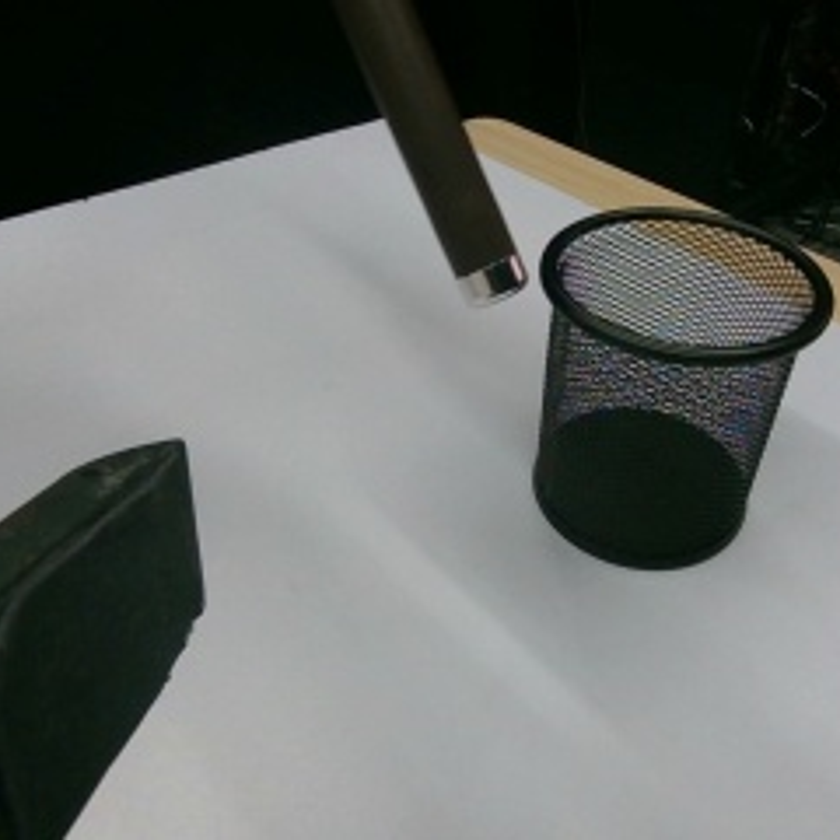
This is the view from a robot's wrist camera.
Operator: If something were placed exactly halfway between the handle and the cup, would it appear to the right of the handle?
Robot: yes
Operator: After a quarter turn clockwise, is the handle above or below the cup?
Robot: above
